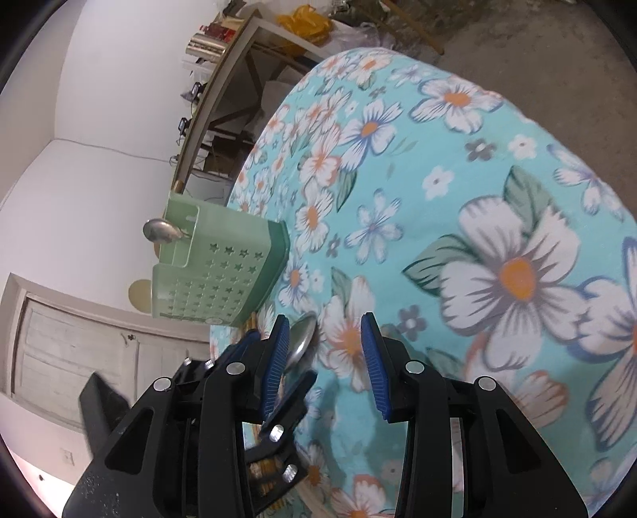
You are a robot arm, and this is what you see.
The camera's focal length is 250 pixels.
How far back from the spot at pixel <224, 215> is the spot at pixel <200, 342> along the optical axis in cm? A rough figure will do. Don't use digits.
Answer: one hundred thirty-seven centimetres
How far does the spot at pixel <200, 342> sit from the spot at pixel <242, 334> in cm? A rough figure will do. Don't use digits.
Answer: one hundred sixty-two centimetres
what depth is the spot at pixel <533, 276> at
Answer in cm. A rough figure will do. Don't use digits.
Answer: seven centimetres
